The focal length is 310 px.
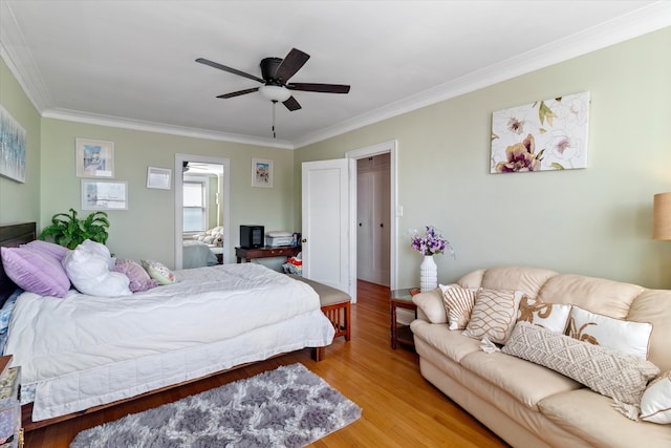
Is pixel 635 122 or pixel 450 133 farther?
pixel 450 133

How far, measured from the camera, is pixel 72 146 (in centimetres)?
402

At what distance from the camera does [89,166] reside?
13.5 ft

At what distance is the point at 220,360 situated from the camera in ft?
7.50

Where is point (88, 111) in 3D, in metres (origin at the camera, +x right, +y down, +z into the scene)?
(-3.10, -1.41, 3.95)

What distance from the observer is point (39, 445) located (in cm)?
181

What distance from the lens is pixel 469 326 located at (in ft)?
7.47

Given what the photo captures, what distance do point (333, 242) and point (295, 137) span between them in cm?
212

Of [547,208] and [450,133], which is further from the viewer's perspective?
[450,133]

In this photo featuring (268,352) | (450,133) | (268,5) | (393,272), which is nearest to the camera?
(268,5)

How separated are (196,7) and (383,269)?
15.9 feet

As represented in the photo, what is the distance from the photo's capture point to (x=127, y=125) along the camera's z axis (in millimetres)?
4348

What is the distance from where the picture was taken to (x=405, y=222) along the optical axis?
3730 millimetres

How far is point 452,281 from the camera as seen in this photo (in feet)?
10.7

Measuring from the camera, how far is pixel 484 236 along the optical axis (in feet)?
9.72

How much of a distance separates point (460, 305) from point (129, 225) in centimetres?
437

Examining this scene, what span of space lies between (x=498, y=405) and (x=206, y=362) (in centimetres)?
189

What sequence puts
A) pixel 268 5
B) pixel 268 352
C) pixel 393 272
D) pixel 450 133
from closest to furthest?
pixel 268 5
pixel 268 352
pixel 450 133
pixel 393 272

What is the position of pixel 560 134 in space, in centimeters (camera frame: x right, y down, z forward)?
(174, -69, 243)

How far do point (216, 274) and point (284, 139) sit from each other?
3.15 meters

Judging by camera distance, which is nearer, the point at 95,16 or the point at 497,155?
the point at 95,16

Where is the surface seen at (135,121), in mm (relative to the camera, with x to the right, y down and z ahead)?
(-2755, -1417, 4336)

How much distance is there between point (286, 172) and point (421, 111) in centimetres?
305
